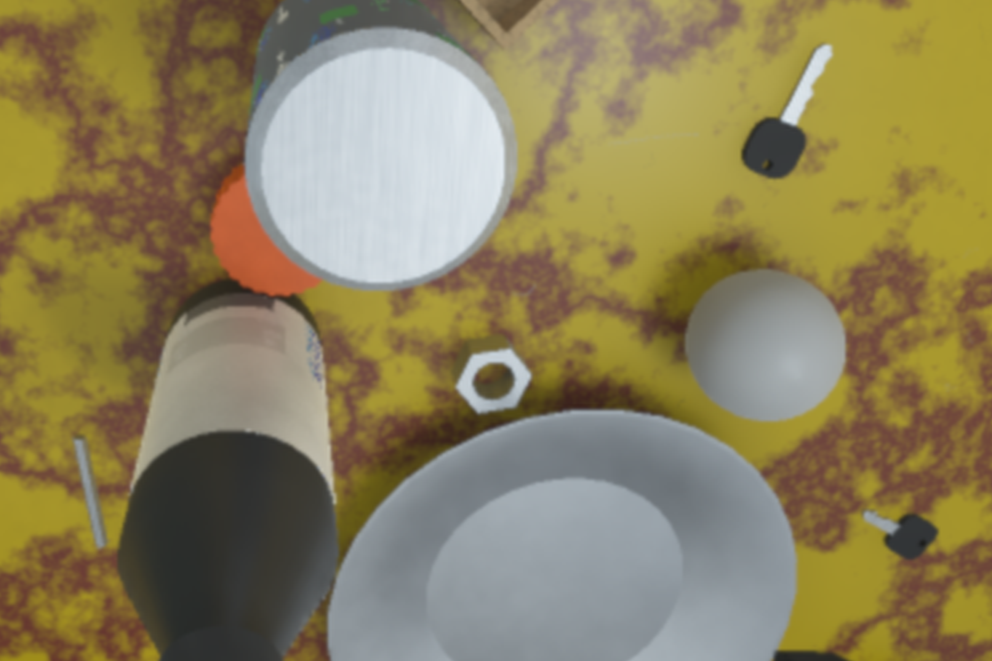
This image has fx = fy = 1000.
(1) Report fingertip-to-can @ <374, 137> range.
[A] 156 mm
[B] 266 mm
Solution: [A]
(2) Looking at this frame, should the TCP go left to align with the driver bit @ <89, 489>?
[A] No
[B] Yes
Solution: [B]
(3) Quick one: lateral offset from the jaws to the key @ <782, 129>?
[A] left: 147 mm
[B] right: 147 mm
Solution: [B]
